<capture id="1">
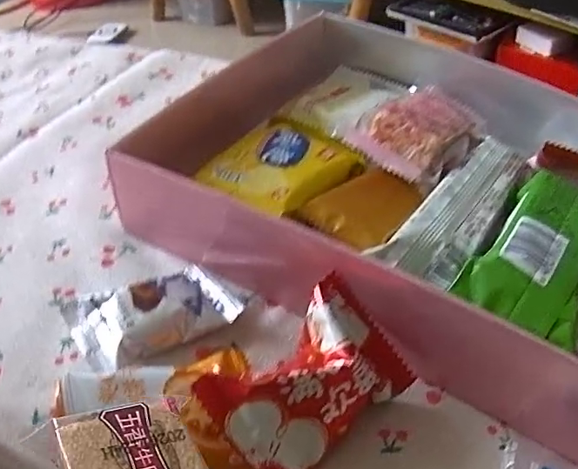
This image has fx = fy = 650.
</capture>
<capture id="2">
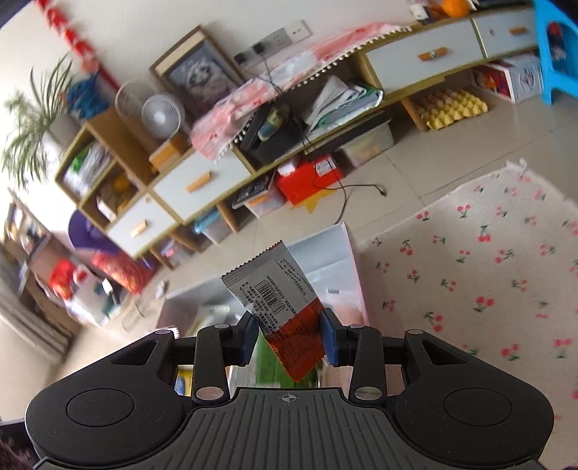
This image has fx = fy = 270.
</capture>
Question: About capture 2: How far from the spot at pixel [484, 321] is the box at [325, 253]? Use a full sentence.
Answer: The distance of the box at [325, 253] from the spot at pixel [484, 321] is about 16.1 centimeters.

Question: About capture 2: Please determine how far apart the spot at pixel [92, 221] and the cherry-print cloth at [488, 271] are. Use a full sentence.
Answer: The direct distance between the spot at pixel [92, 221] and the cherry-print cloth at [488, 271] works out to 139.0 centimeters.

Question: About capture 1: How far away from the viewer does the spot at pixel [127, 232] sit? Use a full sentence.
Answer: Measured from the camera, the spot at pixel [127, 232] is 29.8 centimeters away.

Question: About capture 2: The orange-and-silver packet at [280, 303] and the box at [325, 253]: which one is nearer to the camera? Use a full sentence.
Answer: Between the box at [325, 253] and the orange-and-silver packet at [280, 303], the nearer to the camera turns out to be the orange-and-silver packet.

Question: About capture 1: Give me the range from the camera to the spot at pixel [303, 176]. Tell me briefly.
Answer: The spot at pixel [303, 176] sits 29.5 centimeters from the camera.

